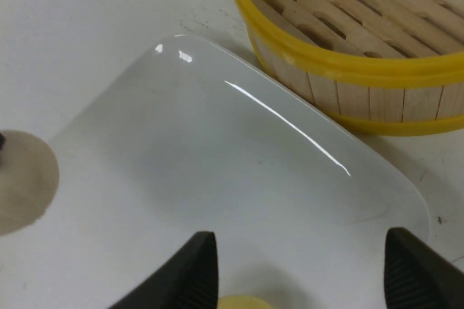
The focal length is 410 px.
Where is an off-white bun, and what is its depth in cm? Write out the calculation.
Location: (23, 178)
Opposite edges: (23, 132), (23, 227)
Size in pixels = 227 - 132 = 95 px
True size ≈ 4.6 cm
Distance from the camera = focal length × true size / size in pixels = 410 × 4.6 / 95 = 19.9 cm
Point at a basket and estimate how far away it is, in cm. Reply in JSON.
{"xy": [414, 59], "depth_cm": 20.8}
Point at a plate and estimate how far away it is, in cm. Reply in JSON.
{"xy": [199, 151], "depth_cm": 28.6}
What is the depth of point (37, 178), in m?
0.197
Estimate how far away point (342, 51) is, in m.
0.265
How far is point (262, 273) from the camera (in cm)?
23.7
